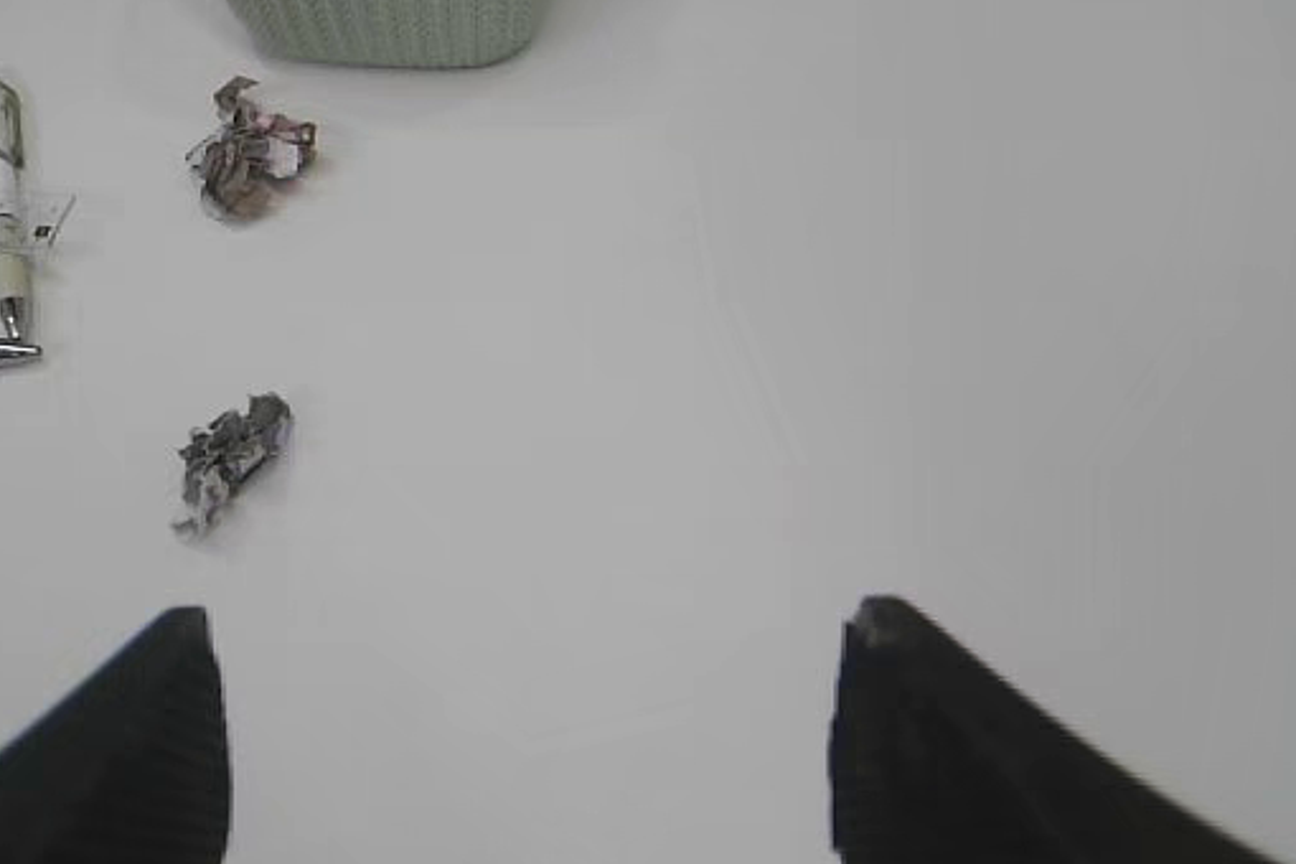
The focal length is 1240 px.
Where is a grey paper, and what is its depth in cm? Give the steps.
Location: (232, 456)
Edge pixels: (181, 503), (279, 396)
Size in pixels = sqrt((279 - 181)**2 + (503 - 396)**2) = 145 px
True size ~ 4.7 cm
Depth = focal length * true size / size in pixels = 1240 * 4.7 / 145 = 40.2 cm
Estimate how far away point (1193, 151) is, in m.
0.47
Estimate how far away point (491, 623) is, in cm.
36.7
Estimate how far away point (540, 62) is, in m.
0.52
